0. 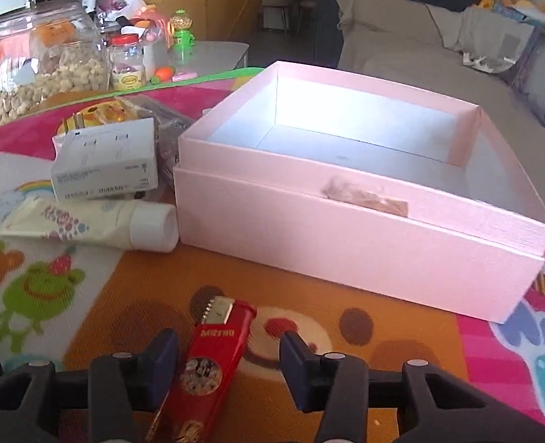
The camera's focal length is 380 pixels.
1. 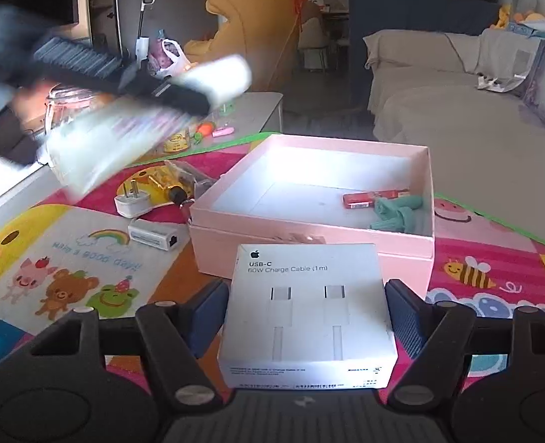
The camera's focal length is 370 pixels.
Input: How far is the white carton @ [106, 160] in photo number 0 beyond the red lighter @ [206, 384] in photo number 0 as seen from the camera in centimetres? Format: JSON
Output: {"estimate_cm": 8.8}
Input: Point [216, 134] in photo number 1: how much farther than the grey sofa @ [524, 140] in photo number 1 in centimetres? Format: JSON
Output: {"estimate_cm": 27.7}
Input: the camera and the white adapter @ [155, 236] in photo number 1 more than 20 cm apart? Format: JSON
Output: {"estimate": true}
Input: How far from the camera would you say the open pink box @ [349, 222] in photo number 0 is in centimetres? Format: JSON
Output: {"estimate_cm": 17.8}
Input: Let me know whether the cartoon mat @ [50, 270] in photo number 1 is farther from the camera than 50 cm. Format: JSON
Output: {"estimate": false}
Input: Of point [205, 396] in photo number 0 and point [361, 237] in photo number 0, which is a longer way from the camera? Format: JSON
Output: {"estimate": "point [361, 237] in photo number 0"}
